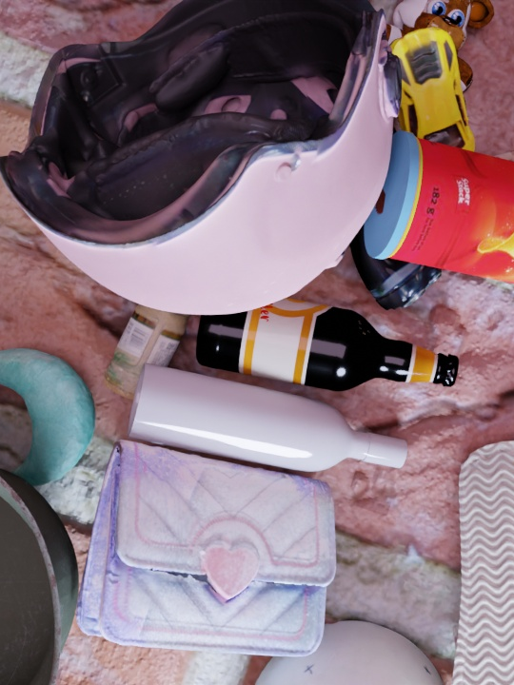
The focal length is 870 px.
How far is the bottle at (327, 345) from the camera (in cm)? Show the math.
Edges: (198, 326), (458, 369)
Physical size ≈ 18.7 cm
Apparent size = √((458 − 198)² + (369 − 326)²) = 264 px
Distance from the camera = focal length × physical size / apparent size = 870 × 18.7 / 264 = 61.6 cm
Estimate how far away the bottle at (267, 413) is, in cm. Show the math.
Edges: (133, 399), (407, 455)
Physical size ≈ 19.7 cm
Apparent size = √((407 − 133)² + (455 − 399)²) = 280 px
Distance from the camera = focal length × physical size / apparent size = 870 × 19.7 / 280 = 61.2 cm
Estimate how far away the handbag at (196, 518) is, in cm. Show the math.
Edges: (92, 534), (332, 580)
Physical size ≈ 16.4 cm
Apparent size = √((332 − 92)² + (580 − 534)²) = 244 px
Distance from the camera = focal length × physical size / apparent size = 870 × 16.4 / 244 = 58.5 cm
